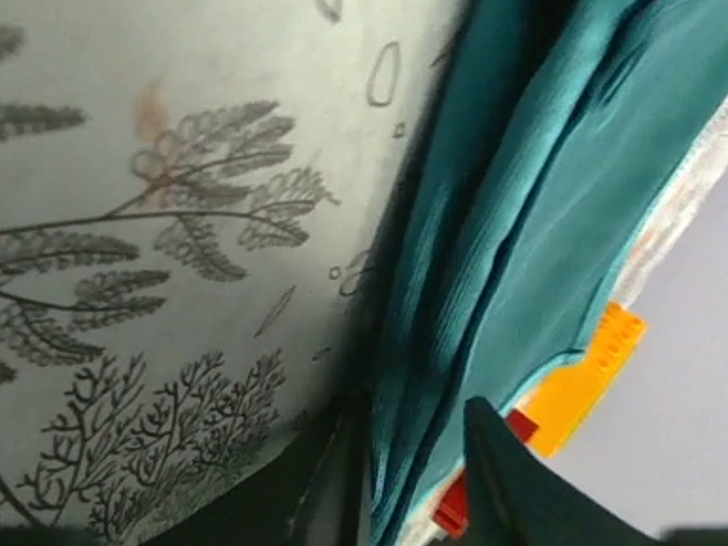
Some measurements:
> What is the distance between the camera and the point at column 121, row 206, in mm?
about 65 mm
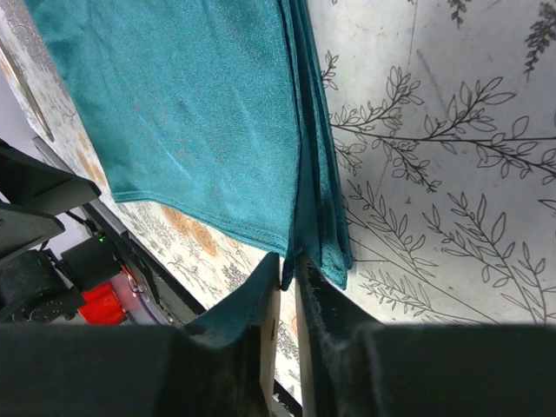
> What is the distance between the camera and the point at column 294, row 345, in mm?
about 236 mm
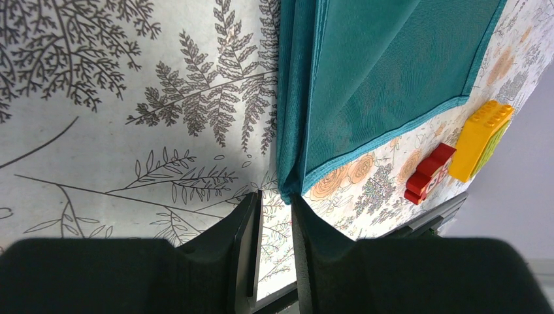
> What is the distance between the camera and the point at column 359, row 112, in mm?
about 174 mm
